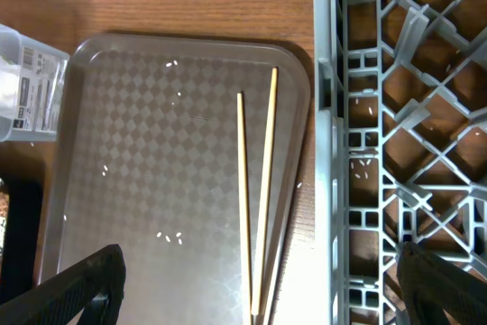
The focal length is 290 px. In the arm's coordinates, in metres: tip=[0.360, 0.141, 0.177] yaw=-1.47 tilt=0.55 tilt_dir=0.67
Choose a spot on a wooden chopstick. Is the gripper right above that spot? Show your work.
Wooden chopstick: at (269, 141)
Spot straight below the gripper: (308, 223)
Offset right in the picture ≈ -0.054 m
Offset up in the picture ≈ 0.060 m
Picture right, in the arm's axes = (cos(yaw), sin(yaw)) = (cos(-1.47), sin(-1.47)) = (0.101, -0.995)
Picture up, in the arm's axes = (-sin(yaw), cos(yaw)) = (0.995, 0.101)
Move = offset right · picture right + offset up · picture up = -0.054 · (0.101, -0.995) + 0.060 · (0.995, 0.101) = (0.054, 0.060) m
Target = tip + move = (0.360, 0.141) + (0.054, 0.060) = (0.414, 0.201) m
Length of the move = √(0.054² + 0.060²) = 0.081 m
Lined up (within 0.02 m)? 0.081 ≥ 0.02, so no
